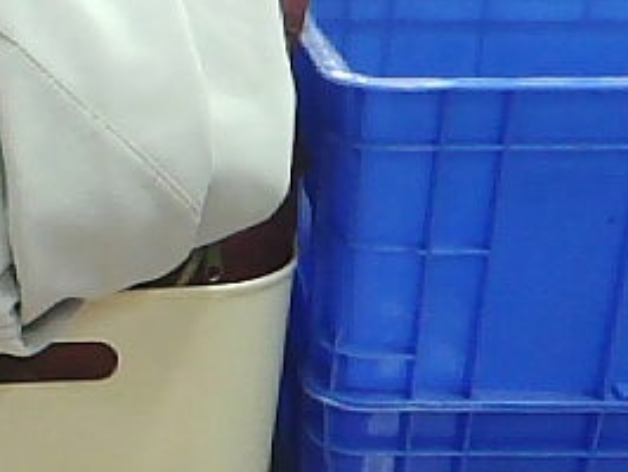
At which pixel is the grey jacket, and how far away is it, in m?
(10, 83), 0.410 m
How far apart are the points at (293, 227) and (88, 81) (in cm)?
18.2
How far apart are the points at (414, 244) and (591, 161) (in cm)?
8.8
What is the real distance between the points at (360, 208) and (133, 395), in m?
0.138
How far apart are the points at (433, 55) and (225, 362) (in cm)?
36.5
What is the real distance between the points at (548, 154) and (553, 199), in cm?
2.2
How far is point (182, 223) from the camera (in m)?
0.454
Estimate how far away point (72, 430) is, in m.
0.565
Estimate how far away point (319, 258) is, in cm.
57.9
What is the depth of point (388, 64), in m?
0.803
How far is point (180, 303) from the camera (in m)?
0.538
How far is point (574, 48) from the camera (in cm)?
80.2
